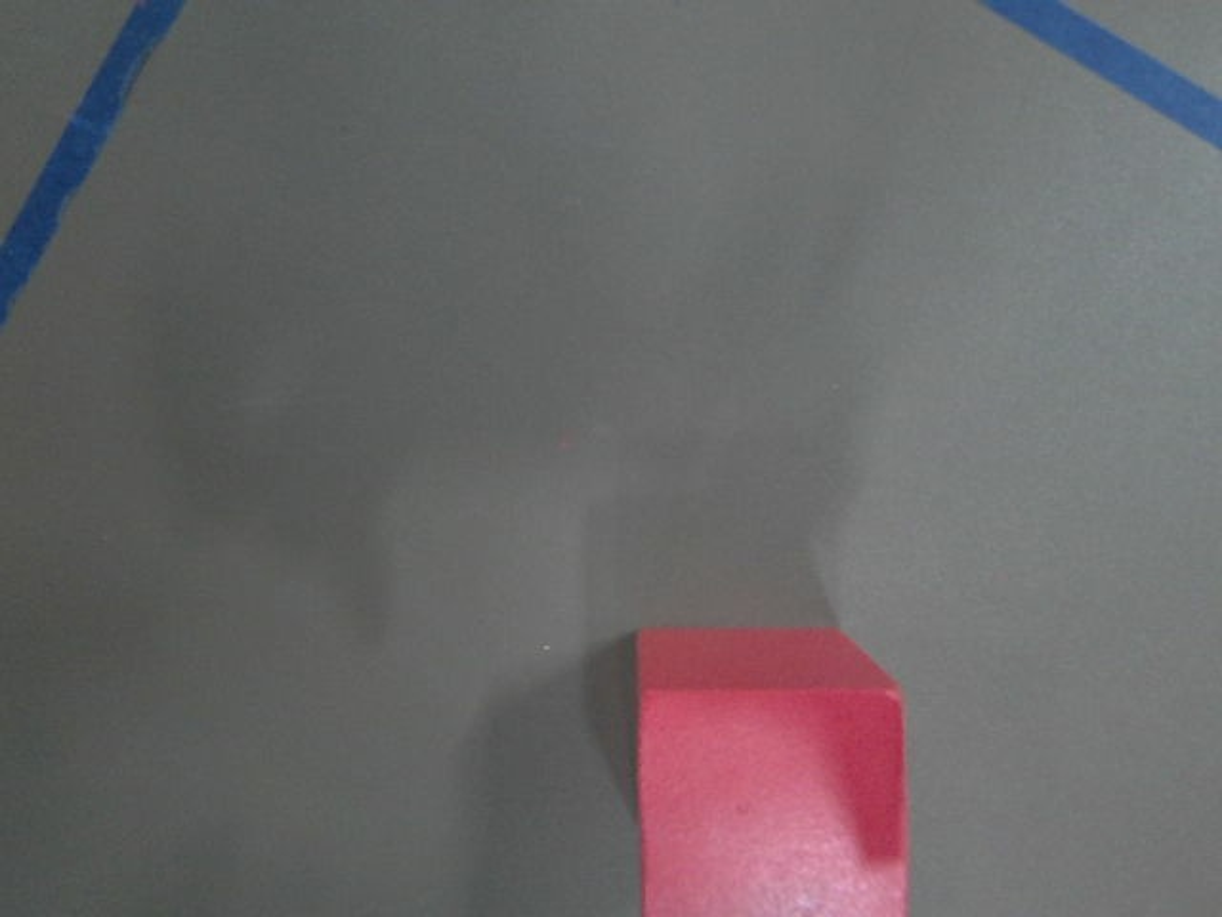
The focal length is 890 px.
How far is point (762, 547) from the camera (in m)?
0.218
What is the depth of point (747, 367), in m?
0.216
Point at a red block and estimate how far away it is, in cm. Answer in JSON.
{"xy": [770, 778], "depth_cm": 17.0}
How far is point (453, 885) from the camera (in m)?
0.224
